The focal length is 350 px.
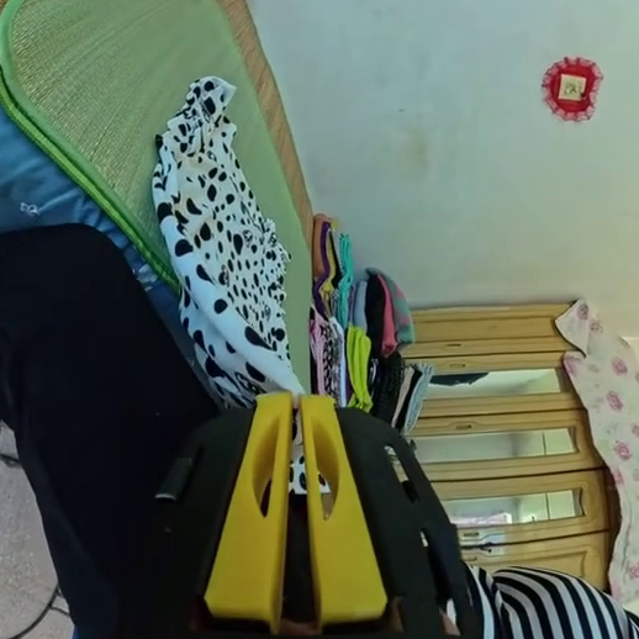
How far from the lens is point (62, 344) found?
1.067ft

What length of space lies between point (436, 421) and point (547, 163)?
7.248 feet

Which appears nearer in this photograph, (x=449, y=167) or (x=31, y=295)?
(x=31, y=295)

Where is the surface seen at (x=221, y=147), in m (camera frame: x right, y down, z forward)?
(-0.253, -0.482, 0.892)

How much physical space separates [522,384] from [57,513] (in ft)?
11.452

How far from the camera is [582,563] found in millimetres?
1966

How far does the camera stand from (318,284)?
7.114 ft

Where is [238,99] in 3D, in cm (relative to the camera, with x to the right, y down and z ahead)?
(-25.9, -78.4, 109.7)

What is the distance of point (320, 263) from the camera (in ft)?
7.318

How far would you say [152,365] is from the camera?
1.286 ft

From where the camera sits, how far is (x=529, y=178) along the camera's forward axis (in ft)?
6.758

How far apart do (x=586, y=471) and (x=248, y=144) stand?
136.33 inches

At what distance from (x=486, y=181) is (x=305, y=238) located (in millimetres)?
1276

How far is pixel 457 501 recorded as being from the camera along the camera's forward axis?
2.532 meters

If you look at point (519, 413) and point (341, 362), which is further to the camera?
point (519, 413)

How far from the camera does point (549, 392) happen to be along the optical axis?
280.4 cm

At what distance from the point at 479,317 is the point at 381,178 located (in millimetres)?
1803

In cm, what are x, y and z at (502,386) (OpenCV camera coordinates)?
(172.4, 54.7, 297.4)

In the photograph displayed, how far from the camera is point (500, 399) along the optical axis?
286.4cm

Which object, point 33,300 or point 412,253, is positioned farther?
point 412,253

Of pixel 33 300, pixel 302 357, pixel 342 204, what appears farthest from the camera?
pixel 342 204

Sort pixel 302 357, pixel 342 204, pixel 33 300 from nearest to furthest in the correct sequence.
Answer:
pixel 33 300 < pixel 302 357 < pixel 342 204

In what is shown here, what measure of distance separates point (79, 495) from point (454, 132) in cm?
228.7
